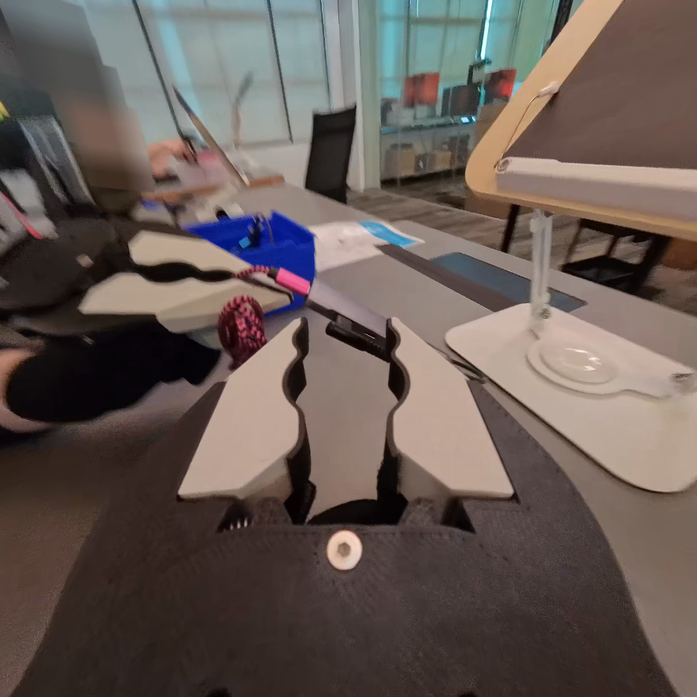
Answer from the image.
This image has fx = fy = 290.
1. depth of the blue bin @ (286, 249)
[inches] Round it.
15 inches
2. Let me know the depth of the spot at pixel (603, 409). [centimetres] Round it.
25 centimetres
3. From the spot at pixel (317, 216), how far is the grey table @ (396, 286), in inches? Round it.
24 inches
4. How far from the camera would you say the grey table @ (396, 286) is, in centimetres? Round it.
48 centimetres
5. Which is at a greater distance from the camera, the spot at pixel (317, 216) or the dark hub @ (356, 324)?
the spot at pixel (317, 216)
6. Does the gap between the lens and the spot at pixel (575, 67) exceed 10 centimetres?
yes
